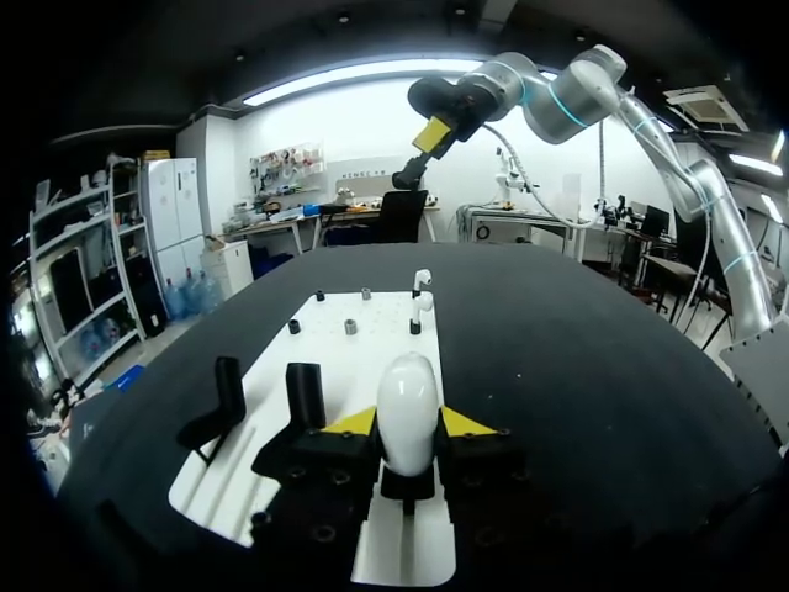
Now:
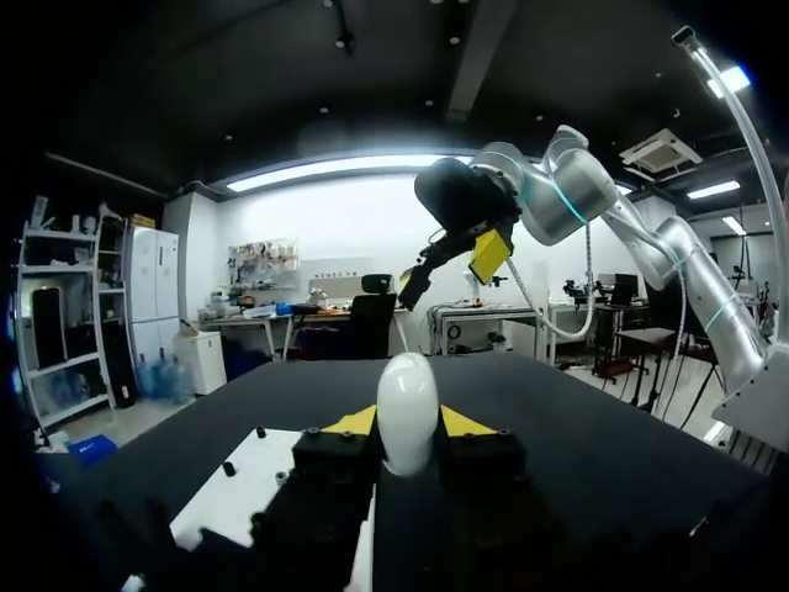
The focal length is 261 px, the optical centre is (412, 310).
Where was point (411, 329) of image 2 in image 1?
[440, 227]
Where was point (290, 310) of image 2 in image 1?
[317, 210]
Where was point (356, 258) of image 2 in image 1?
[385, 157]
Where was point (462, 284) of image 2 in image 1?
[493, 186]
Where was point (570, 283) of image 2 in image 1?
[601, 202]
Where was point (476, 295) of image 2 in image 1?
[507, 198]
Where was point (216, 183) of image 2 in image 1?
[230, 101]
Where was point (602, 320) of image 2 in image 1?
[629, 246]
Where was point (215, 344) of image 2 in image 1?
[242, 252]
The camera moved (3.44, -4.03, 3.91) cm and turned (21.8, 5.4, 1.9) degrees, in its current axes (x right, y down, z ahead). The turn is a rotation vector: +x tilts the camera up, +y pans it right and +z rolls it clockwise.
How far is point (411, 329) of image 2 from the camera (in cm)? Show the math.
Match in image 1: (440, 227)
Lens distortion: small
Without the rotation = (440, 227) rotated by (-21.8, -5.4, -1.9) degrees = (413, 329)
Disparity in x = 413 − 411 = 2 px, too small to triangulate
Depth by eye ≈ 303.0 cm
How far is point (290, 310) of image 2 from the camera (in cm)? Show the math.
Match in image 1: (317, 210)
Lens distortion: too large to triangulate
Depth by eye ≈ 253.7 cm
